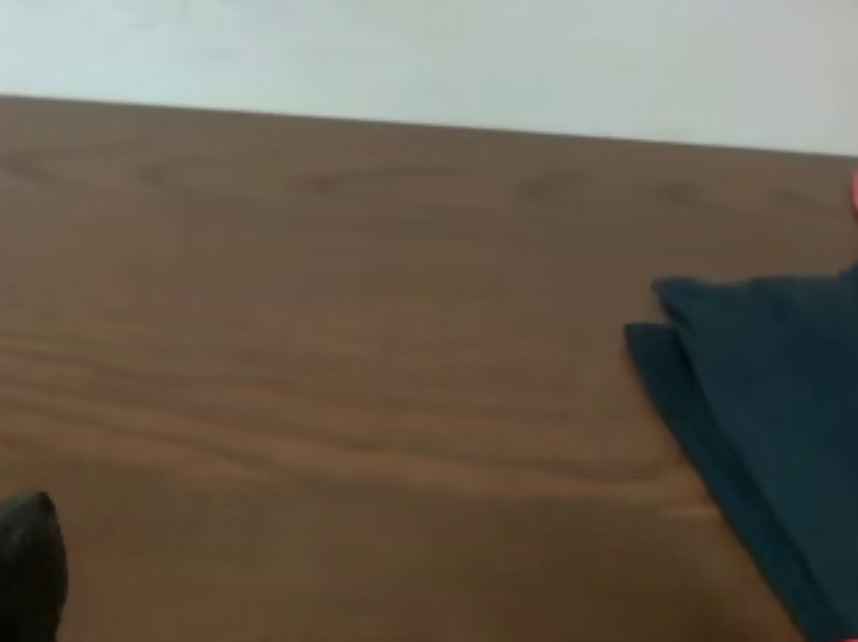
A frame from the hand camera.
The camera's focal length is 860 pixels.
The lateral move that lines the hand up with the navy cloth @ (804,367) is 13.8 cm right.
The remaining forward travel before the fingers are even with the navy cloth is 23.9 cm.
